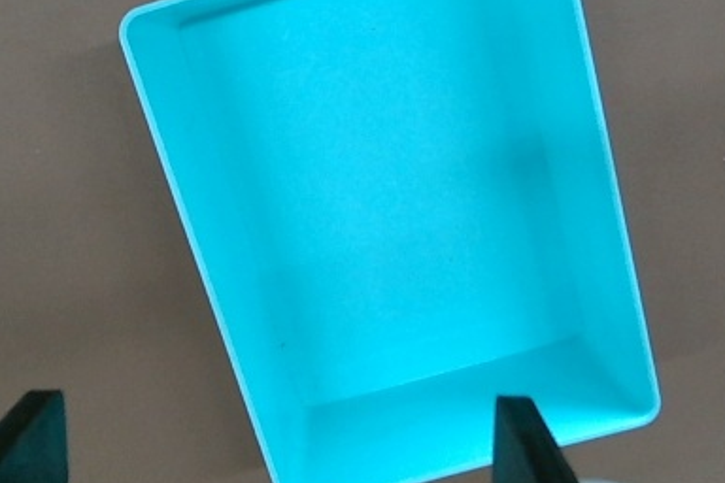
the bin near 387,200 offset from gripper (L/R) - Right 2.0in
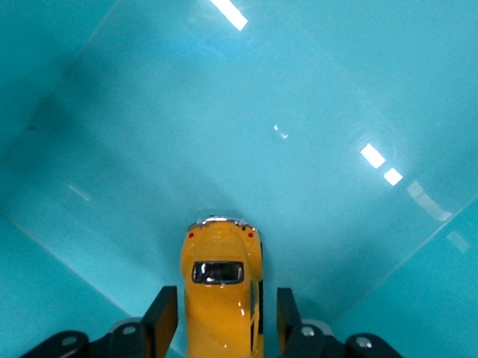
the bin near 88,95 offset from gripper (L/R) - Left 3.0in
